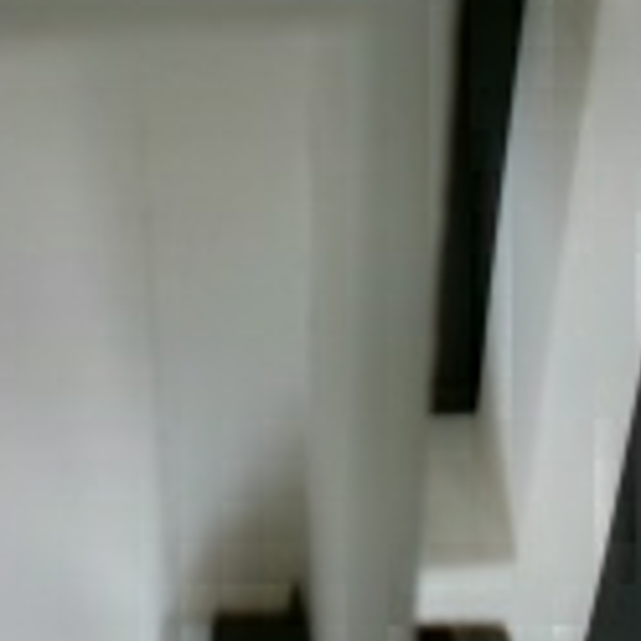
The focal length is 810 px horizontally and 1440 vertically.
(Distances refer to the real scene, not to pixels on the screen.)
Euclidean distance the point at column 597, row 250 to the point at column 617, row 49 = 2.4 centimetres
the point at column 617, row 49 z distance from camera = 15.1 centimetres
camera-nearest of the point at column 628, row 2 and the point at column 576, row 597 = The point at column 628, row 2
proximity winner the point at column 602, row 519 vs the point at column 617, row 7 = The point at column 617, row 7
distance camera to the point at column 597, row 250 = 16.4 centimetres
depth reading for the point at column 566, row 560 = 19.0 centimetres
